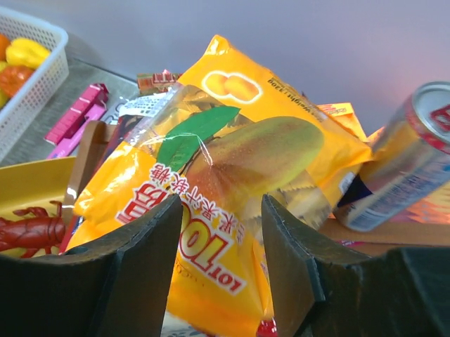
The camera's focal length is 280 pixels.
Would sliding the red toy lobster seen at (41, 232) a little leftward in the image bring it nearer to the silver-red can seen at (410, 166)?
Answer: no
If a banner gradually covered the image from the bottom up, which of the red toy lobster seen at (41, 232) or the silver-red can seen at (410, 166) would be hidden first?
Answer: the red toy lobster
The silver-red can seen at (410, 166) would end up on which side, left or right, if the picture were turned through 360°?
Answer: right
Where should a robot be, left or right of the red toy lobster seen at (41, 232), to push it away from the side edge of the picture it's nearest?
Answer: left
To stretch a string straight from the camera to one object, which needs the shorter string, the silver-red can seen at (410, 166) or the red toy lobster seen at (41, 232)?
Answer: the silver-red can
